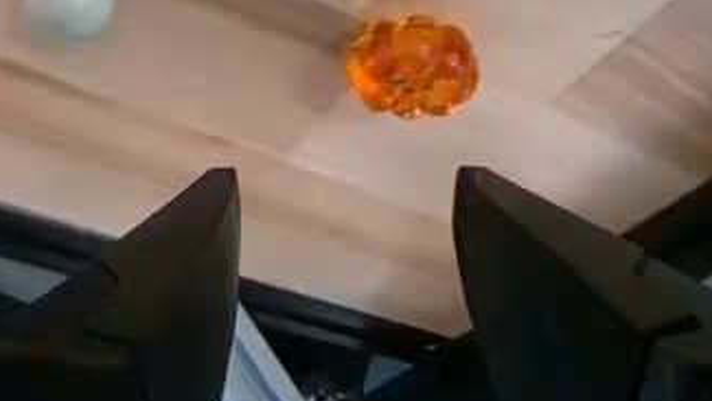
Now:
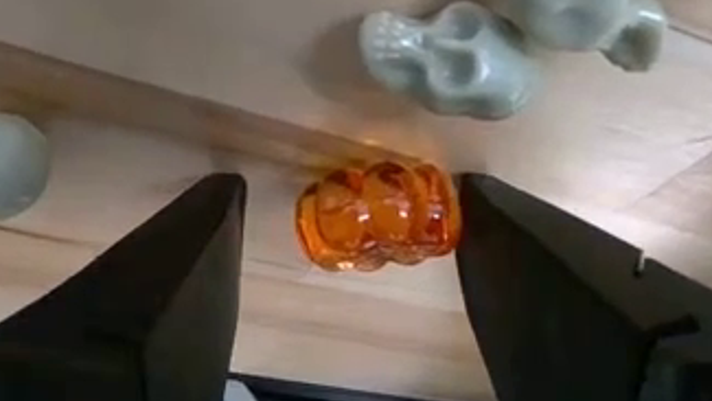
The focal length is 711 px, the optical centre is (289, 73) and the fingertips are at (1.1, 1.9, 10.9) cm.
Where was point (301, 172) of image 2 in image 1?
[302, 40]
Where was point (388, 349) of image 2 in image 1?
[364, 253]
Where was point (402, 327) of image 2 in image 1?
[376, 227]
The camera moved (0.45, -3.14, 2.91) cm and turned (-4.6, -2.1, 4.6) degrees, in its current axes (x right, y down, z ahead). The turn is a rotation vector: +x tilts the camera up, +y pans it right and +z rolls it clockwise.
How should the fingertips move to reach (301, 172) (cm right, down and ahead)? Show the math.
In image 1: (302, 40)
Lens distortion: small
Corrected for the turn = (302, 40) rotated by (4.6, 2.1, -4.6) degrees = (323, -20)
Parallax in y = -20 − 172 = -192 px
Pixels from centre = -20 − 73 = -93 px
Depth = (focal length × move down − pixels from centre × move ahead) ÷ parallax = (711 × (-3.14) − (-93) × 2.91) ÷ (-192) = (-2232.54 − (-270.63)) ÷ (-192) = -1961.91 ÷ (-192) = 10.2 cm
Right of the camera = (x − centre x) × depth ÷ focal length = (301 − 289) × 10.2 ÷ 711 = 0.2 cm
Down from the camera = (y − centre y) × depth ÷ focal length = (172 − 73) × 10.2 ÷ 711 = 1.4 cm
From the fingertips = (right, down, depth) − fingertips = (0.2, 1.4, 10.2) − (1.1, 1.9, 10.9) = (-0.9, -0.5, -0.7) cm
Between the fingers? yes
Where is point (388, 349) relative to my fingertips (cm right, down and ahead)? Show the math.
In image 1: (364, 253)
Lens distortion: small
Corrected for the turn = (364, 253) rotated by (4.6, 2.1, -4.6) degrees = (401, 187)
Parallax in y = 187 − 349 = -162 px
Pixels from centre = 187 − 73 = 114 px
Depth = (focal length × move down − pixels from centre × move ahead) ÷ parallax = (711 × (-3.14) − 114 × 2.91) ÷ (-162) = (-2232.54 − 331.74) ÷ (-162) = -2564.28 ÷ (-162) = 15.8 cm
Right of the camera = (x − centre x) × depth ÷ focal length = (388 − 289) × 15.8 ÷ 711 = 2.2 cm
Down from the camera = (y − centre y) × depth ÷ focal length = (349 − 73) × 15.8 ÷ 711 = 6.1 cm
From the fingertips = (right, down, depth) − fingertips = (2.2, 6.1, 15.8) − (1.1, 1.9, 10.9) = (1.1, 4.2, 4.9) cm
Between the fingers? no
